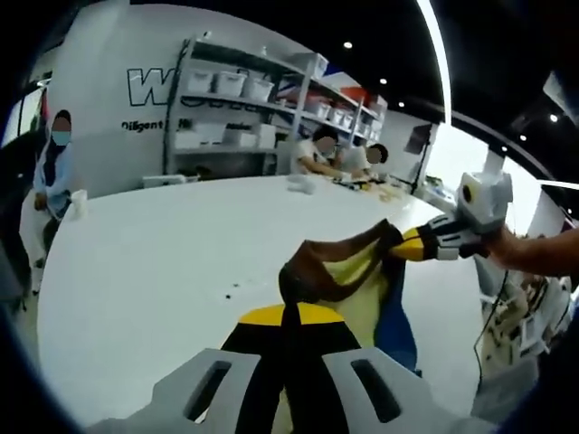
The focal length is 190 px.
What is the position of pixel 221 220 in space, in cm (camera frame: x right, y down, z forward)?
(-21.3, 1.1, 54.4)

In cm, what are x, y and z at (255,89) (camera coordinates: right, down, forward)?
(-39.5, -135.0, 168.4)

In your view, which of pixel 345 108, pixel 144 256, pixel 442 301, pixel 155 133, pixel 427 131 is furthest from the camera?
pixel 345 108

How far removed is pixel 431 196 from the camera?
2.58 metres

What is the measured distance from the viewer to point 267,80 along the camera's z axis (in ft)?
7.53

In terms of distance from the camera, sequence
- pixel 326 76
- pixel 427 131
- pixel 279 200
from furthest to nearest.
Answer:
pixel 326 76 > pixel 427 131 > pixel 279 200

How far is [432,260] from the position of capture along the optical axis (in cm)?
59.2

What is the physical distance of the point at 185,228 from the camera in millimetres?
463

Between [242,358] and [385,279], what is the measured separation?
0.24 m

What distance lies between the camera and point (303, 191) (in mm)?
931

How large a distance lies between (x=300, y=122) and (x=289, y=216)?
2953 millimetres

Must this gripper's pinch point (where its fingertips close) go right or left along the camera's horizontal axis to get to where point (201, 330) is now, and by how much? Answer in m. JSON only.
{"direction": "left", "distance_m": 0.143}

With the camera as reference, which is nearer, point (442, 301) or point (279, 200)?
point (442, 301)

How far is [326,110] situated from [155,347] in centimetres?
314.8

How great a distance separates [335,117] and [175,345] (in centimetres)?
328.7

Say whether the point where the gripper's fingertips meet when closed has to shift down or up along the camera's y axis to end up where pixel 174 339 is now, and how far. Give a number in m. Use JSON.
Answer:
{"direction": "down", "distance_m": 0.138}

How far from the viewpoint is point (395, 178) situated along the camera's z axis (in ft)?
5.75

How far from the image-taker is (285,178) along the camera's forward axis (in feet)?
3.54

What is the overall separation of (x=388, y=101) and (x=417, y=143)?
13.495 feet

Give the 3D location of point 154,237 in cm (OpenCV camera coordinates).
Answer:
(-35.2, 5.3, 39.3)

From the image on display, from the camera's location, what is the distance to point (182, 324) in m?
0.24

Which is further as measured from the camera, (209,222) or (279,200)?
(279,200)

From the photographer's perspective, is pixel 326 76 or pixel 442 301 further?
pixel 326 76

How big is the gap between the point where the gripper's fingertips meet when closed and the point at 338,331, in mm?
59

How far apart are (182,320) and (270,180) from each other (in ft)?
2.68

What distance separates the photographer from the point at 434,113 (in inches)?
149.78

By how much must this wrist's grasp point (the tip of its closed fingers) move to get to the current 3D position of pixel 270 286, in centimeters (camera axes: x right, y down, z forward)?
(-4.2, 9.0, 24.4)
